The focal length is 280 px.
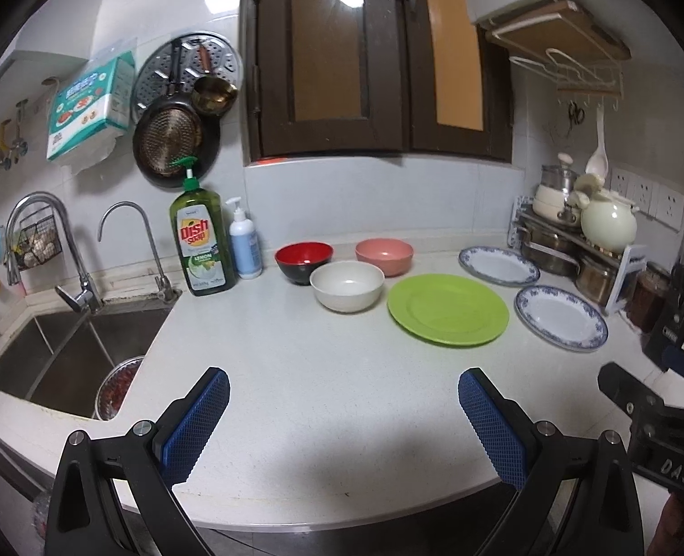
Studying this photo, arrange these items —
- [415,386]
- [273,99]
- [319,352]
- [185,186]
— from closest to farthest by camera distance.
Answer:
[415,386] < [319,352] < [185,186] < [273,99]

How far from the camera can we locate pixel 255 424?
0.273 meters

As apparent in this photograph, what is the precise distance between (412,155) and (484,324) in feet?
1.442

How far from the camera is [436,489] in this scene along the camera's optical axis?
0.633 ft

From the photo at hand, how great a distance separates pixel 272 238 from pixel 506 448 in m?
0.632

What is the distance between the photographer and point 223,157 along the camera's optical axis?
0.531 metres

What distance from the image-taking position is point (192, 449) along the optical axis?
69mm

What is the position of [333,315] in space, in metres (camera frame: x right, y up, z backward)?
(-0.014, -0.063, -0.465)

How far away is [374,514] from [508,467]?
0.639 feet

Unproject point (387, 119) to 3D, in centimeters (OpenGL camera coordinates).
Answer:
(9.5, 33.9, -51.6)

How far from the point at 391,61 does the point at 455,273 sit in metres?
0.497

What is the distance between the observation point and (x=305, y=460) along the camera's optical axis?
0.234 meters

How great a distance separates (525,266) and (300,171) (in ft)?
1.942

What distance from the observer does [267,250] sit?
2.106 ft

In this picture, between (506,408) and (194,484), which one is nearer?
(506,408)

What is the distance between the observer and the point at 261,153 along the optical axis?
60.1cm

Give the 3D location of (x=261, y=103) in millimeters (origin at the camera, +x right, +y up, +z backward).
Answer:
(-188, 412, -538)

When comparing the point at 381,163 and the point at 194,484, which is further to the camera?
the point at 381,163

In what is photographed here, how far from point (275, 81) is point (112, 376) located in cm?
82.5

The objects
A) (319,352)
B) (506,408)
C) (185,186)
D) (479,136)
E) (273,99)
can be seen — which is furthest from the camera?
(479,136)

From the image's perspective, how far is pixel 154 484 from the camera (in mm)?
41

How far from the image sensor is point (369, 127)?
533 mm

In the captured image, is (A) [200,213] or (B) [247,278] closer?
(A) [200,213]
